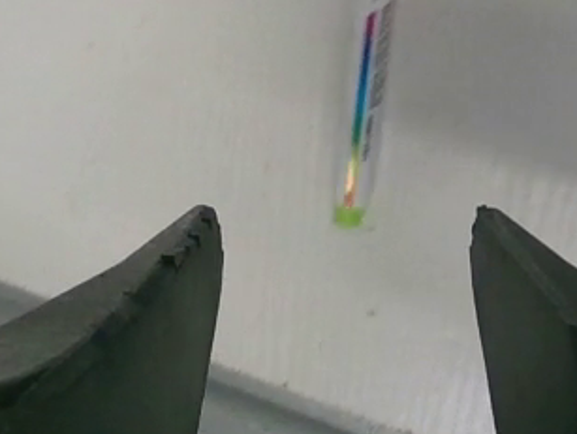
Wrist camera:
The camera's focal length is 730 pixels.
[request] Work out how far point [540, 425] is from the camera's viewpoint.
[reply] 97mm
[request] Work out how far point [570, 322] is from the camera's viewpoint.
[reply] 87mm
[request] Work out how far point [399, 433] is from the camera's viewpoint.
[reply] 248mm
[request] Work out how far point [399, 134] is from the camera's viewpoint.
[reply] 208mm
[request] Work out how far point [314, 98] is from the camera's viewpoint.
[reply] 216mm
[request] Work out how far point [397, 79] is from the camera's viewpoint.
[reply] 202mm
